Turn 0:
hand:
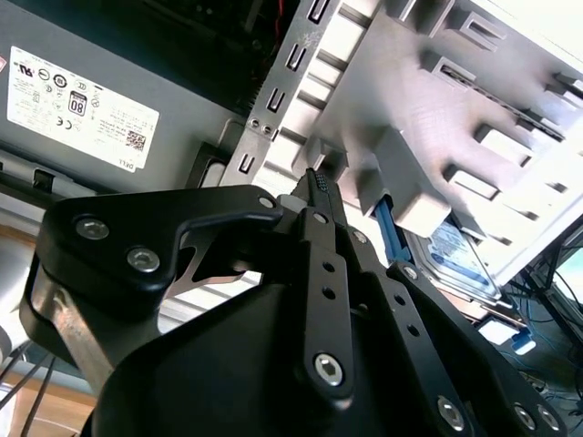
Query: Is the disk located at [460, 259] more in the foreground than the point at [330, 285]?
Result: no
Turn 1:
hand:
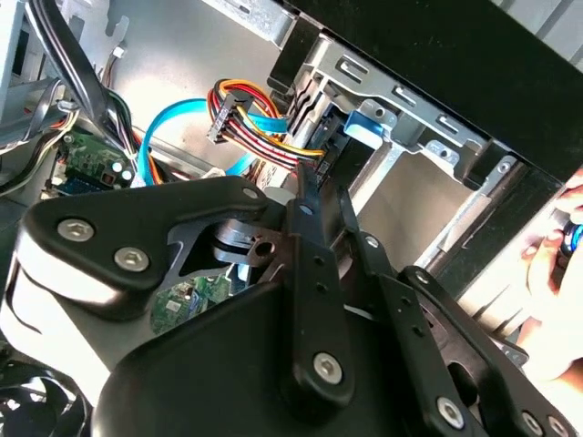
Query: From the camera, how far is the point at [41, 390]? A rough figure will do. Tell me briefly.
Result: 331 millimetres.
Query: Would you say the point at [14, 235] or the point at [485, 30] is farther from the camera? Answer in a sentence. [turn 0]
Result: The point at [14, 235] is farther.
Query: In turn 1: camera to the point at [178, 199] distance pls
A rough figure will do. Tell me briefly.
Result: About 92 millimetres.
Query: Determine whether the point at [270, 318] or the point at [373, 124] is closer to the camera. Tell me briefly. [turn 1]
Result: The point at [270, 318], it seems.
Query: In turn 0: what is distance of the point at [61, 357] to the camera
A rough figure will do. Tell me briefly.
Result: Looks like 83 millimetres.
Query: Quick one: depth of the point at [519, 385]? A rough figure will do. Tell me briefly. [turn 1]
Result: Roughly 87 millimetres from the viewpoint.
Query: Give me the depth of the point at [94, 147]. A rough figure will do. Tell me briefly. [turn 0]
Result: Looks like 206 millimetres.
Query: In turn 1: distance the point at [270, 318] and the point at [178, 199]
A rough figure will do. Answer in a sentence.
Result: My estimate is 39 millimetres.
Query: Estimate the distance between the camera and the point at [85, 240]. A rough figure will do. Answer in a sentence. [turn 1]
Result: I'd say 69 millimetres.
